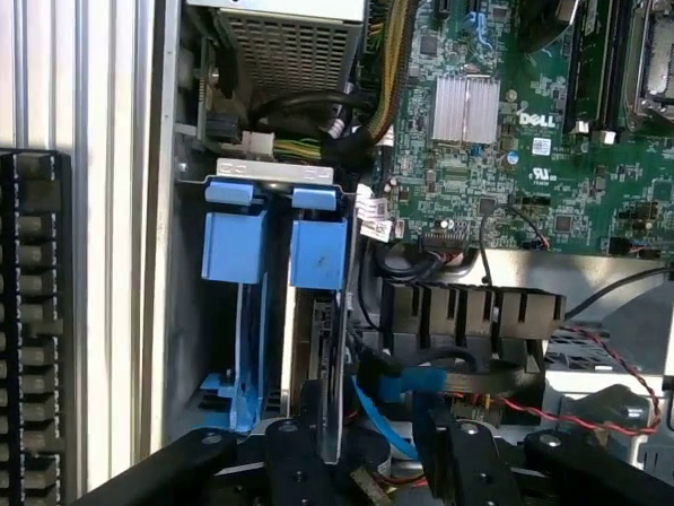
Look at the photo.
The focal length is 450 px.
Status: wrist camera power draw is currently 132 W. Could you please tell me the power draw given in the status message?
132 W
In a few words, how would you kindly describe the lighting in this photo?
Bright on the left, with shadows inside the case
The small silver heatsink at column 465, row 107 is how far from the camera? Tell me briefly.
The small silver heatsink at column 465, row 107 appears at a camera distance of 30.2 centimeters.
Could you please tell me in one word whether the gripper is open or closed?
Open
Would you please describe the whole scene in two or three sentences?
The photo looks into an opened computer case, with a green Dell circuit board at the upper right and blue plastic carriers left of centre. Bundles of cables and a metal box with a mesh grille are near the top, and a red twisted wire runs across the lower right. Black gripper fingers reach in from the bottom edge, and a ridged pale surface with a dark gridded panel is on the left.
